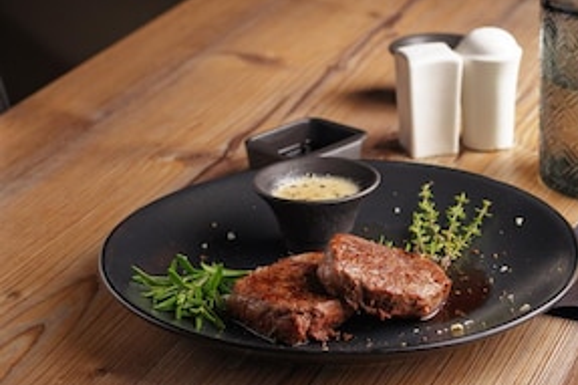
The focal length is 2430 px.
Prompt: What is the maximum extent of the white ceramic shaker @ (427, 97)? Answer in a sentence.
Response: The estimate for the length of the white ceramic shaker @ (427, 97) is 7 cm.

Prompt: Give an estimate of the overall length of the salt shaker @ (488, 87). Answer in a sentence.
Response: At its longest, the salt shaker @ (488, 87) measures roughly 8 cm.

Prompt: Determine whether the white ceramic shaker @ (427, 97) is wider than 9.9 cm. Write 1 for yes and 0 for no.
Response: 0

